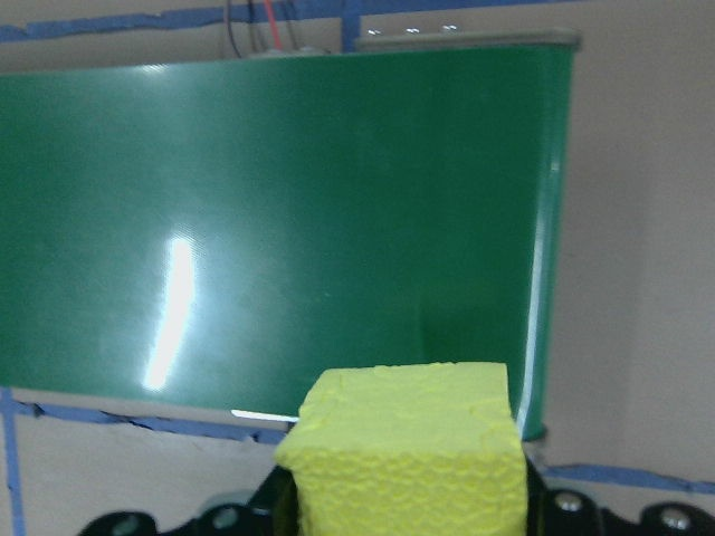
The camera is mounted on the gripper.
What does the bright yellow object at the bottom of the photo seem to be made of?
It seems to be made of foam or sponge.

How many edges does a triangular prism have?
A triangular prism has nine edges.

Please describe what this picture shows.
A yellow, spongy-looking block is at the gripper in the foreground, with a shiny green conveyor-like surface behind it and strips of blue tape on the pale surface around it.

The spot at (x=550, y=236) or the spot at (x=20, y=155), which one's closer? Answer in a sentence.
Of the spot at (x=20, y=155) and the spot at (x=550, y=236), the camera is closer to the spot at (x=550, y=236).

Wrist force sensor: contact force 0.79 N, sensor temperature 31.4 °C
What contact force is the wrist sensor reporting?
The wrist sensor reports a contact force of 0.79 N.

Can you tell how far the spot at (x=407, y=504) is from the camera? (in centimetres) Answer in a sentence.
The camera depth at the spot at (x=407, y=504) is 12.1 centimeters.

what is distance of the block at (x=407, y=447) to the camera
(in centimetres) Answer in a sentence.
Along the camera's viewing axis, the block at (x=407, y=447) is 12.1 centimeters out.

